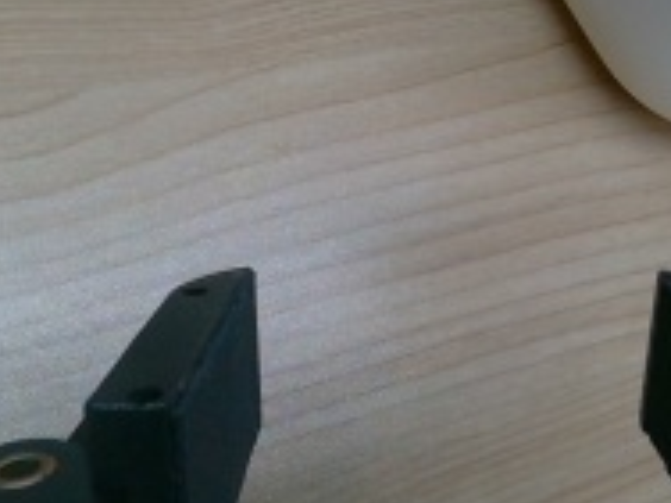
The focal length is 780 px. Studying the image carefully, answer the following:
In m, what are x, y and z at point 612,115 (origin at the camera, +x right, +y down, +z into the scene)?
(0.067, -0.033, 0.185)

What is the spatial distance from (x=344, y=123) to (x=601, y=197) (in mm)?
60

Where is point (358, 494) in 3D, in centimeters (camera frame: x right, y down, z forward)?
(0.4, 4.1, 12.9)

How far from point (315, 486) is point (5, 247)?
0.07 metres

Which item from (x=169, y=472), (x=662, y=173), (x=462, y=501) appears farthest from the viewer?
(x=662, y=173)

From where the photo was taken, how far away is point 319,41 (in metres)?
0.18

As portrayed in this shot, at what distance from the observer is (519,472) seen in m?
0.14

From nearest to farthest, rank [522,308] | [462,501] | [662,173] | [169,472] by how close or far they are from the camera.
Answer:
1. [169,472]
2. [462,501]
3. [522,308]
4. [662,173]

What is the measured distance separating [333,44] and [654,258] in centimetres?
8.6

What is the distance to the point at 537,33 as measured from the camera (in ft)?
0.63

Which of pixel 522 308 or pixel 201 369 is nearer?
pixel 201 369

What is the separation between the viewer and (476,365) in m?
0.15

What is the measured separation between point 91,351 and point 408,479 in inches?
2.31

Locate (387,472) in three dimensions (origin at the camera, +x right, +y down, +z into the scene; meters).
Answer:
(0.009, 0.038, 0.132)

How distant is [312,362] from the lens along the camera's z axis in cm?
13.9

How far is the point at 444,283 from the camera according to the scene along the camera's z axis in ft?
0.50

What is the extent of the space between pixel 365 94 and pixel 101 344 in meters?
0.08

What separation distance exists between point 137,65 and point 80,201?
3.4 centimetres

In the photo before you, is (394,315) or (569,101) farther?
(569,101)

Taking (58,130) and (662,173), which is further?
(662,173)

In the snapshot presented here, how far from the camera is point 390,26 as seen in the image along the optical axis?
183mm

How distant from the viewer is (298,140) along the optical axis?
161 mm

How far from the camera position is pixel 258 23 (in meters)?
0.17
